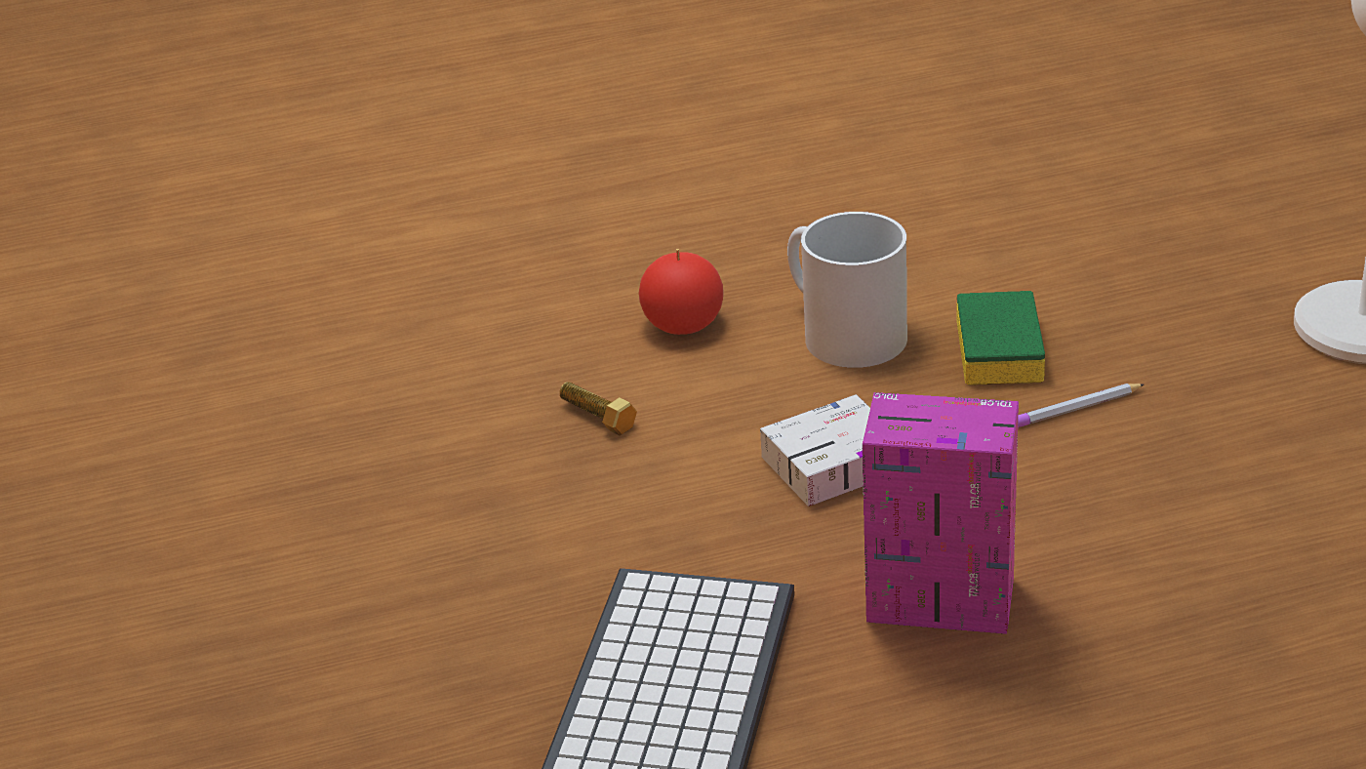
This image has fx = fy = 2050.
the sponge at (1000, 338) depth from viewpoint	6 feet
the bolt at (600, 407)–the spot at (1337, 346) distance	2 feet
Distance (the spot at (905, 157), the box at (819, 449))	2 feet
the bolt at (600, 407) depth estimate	5 feet
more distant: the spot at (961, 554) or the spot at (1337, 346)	the spot at (1337, 346)
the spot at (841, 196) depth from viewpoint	6 feet
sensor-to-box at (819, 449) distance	5 feet
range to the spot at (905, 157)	7 feet
